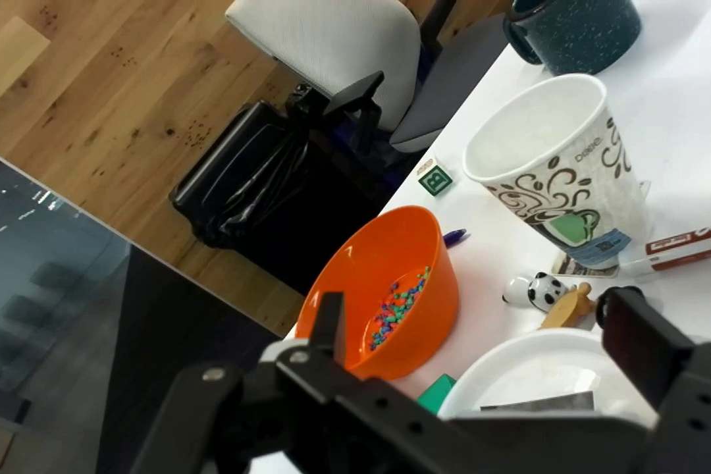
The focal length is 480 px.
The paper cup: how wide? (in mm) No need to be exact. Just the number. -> 85
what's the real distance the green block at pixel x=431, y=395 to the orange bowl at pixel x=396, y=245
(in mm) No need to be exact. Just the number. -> 183
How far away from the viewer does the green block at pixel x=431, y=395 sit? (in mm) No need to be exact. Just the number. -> 333
